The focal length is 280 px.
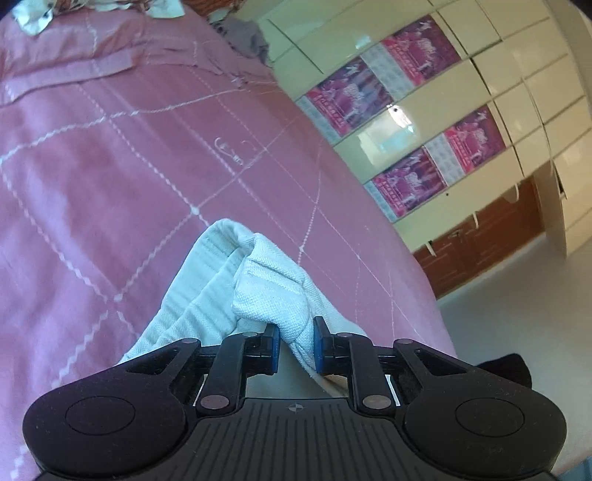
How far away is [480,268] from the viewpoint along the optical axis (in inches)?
121.24

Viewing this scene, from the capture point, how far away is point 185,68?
1.412ft

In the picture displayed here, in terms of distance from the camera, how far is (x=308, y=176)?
64.6 cm

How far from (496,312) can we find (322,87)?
10.445 ft

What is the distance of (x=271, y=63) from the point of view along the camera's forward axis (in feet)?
5.244

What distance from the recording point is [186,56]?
1.479 feet

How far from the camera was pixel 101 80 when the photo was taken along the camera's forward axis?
9.13 inches

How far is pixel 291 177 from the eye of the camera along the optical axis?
21.60 inches

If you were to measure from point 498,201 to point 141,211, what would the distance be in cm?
343.0

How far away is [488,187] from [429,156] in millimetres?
679

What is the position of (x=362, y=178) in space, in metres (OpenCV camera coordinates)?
(0.527, -0.618, 2.074)

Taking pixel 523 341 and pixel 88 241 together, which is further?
pixel 523 341

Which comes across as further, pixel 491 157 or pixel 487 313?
pixel 487 313

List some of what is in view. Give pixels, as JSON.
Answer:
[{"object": "waistband", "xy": [259, 281]}]

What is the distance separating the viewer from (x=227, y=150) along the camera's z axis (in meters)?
0.407

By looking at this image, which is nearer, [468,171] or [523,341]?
[468,171]

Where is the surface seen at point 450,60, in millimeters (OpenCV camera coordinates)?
(1153, -1458, 1418)

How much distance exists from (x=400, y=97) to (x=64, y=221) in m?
2.122
